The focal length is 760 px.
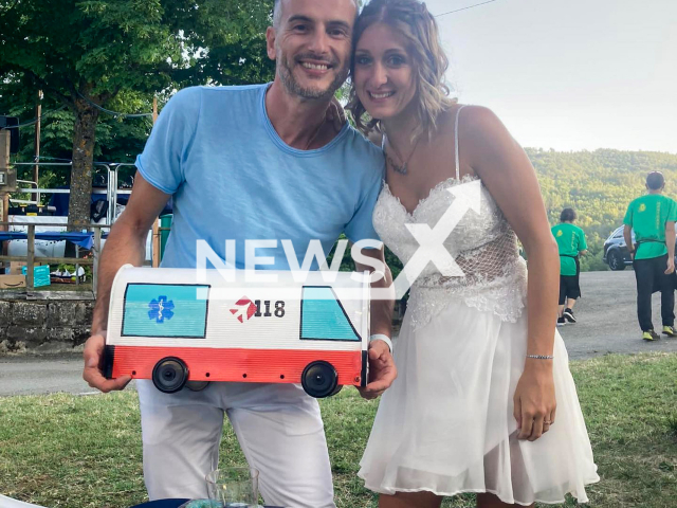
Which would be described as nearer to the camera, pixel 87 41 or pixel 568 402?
pixel 568 402

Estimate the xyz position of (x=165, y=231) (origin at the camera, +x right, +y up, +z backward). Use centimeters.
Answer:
(-262, 34, -1148)

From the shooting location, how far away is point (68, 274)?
1292cm

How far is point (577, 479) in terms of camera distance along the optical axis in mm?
2270

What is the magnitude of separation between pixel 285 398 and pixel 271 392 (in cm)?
4

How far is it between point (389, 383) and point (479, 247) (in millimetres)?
630

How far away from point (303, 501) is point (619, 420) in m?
4.18

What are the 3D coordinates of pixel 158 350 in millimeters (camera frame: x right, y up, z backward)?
(-435, -233, -1826)

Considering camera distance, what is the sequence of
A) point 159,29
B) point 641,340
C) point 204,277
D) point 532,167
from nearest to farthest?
point 204,277 → point 532,167 → point 641,340 → point 159,29

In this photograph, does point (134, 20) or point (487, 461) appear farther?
point (134, 20)

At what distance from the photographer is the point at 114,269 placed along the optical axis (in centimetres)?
213

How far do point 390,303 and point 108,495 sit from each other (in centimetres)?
294

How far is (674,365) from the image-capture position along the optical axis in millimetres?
7422

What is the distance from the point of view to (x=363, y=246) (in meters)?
2.47

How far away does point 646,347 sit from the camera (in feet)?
30.1

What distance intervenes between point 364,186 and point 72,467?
11.8 ft

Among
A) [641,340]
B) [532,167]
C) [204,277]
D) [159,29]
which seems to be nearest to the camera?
[204,277]

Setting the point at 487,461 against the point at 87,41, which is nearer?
the point at 487,461

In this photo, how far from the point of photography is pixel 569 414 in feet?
7.61

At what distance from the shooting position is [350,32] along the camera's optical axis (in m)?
2.28

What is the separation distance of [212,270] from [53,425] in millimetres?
4758

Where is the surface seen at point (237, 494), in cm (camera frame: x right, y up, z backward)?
(-22, -53, -167)

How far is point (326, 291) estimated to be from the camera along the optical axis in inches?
72.1
